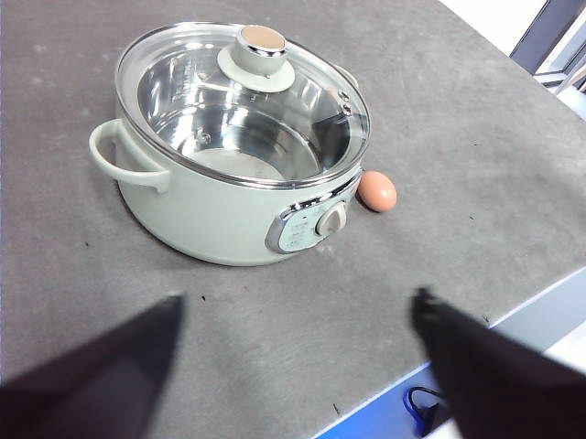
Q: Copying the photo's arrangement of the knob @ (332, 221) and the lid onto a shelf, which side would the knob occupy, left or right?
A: right
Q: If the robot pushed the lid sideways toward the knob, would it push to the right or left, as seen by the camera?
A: right
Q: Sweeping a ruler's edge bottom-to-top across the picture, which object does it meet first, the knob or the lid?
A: the knob
